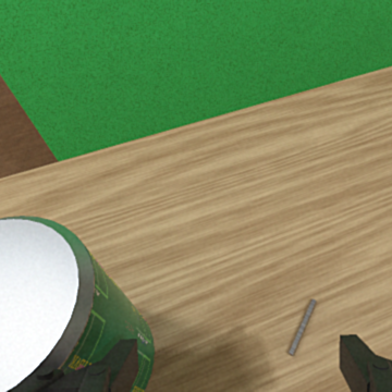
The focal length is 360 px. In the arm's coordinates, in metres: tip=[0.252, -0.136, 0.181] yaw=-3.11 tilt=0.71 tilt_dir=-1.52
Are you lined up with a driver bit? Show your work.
Driver bit: at (302, 327)
Going straight down, the gripper lands at: (242, 386)
Offset right in the picture ≈ 0.037 m
Offset up in the picture ≈ 0.031 m
Picture right, in the arm's axes = (cos(yaw), sin(yaw)) = (cos(-3.11), sin(-3.11)) = (-1.000, -0.032)
Picture up, in the arm's axes = (-sin(yaw), cos(yaw)) = (0.032, -1.000)
Move = offset right × picture right + offset up × picture up = 0.037 × (-1.000, -0.032) + 0.031 × (0.032, -1.000) = (-0.036, -0.032) m
Target = tip + move = (0.252, -0.136) + (-0.036, -0.032) = (0.216, -0.168) m
Length of the move = √((-0.036)² + (-0.032)²) = 0.048 m
Lined up (within 0.02 m)? 0.048 ≥ 0.02, so no
